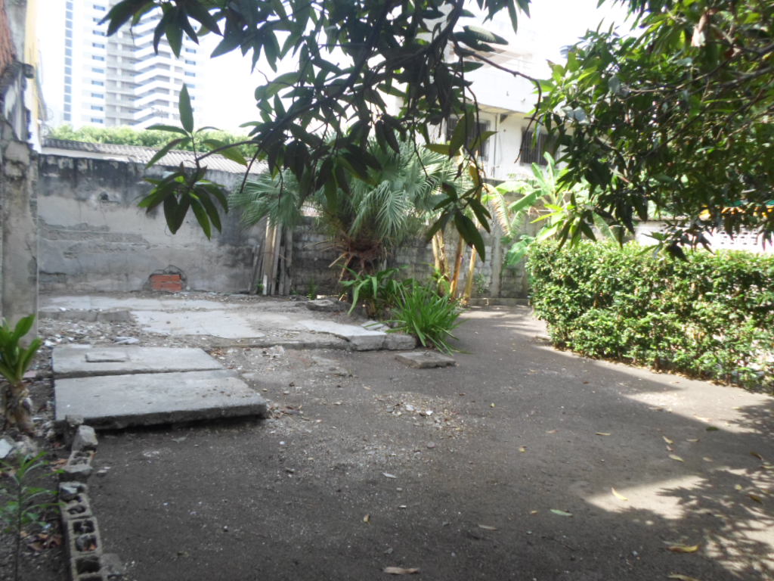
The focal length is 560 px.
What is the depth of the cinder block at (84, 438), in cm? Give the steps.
Edges: (72, 443), (98, 443)
Real span ≈ 20.4 cm
Span in pixels = 98 - 72 = 26 px
Distance from the camera = focal length × real span / span in pixels = 560 × 20.4 / 26 = 439.4 cm
